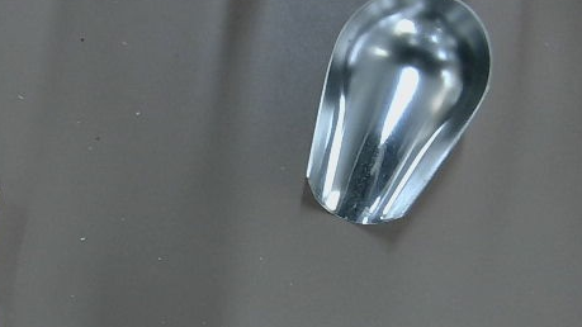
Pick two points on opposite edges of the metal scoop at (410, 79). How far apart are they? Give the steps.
Physical span ≈ 9.5 cm
Endpoints: (336, 42), (473, 111)
Span in pixels = sqrt((473 - 336)^2 + (111 - 42)^2) = 153 px
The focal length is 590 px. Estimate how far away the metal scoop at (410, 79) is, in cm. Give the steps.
Depth = focal length * physical span / span in pixels = 590 * 9.5 / 153 = 36.6 cm
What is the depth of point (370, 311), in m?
0.39
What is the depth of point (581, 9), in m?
0.40
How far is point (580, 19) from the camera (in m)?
0.40
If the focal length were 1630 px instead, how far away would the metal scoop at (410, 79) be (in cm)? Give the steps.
Depth = focal length * physical span / span in pixels = 1630 * 9.5 / 153 = 101.2 cm
